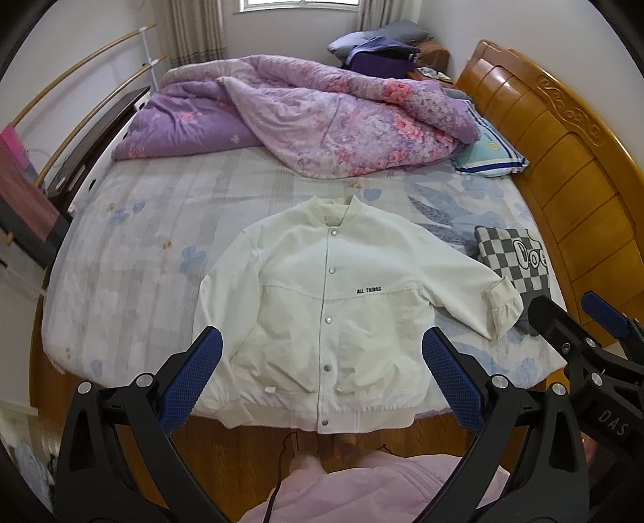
Which of the point at (283, 204) or the point at (248, 318) is the shorter distance from the camera? -> The point at (248, 318)
Which of the point at (365, 163) or the point at (378, 377) is the shorter distance from the camera? -> The point at (378, 377)
How far off is the point at (445, 107) from whoever took this picture? No need to be exact. -> 69 cm
How far off is the point at (246, 212) from whoever took this picture? No need to be exact. -> 72 cm
is the camera less than 100 cm away from the point at (294, 222) -> Yes
Distance of the point at (246, 212) relative to the point at (283, 204)? No need to be exact. -> 12 cm
In three-dimensional space, how far apart are the point at (365, 163) and the point at (445, 107)? No need to be exact. -> 39 cm
Calculate the distance from the point at (248, 318) to the point at (378, 377). No need to be exact. -> 32 cm
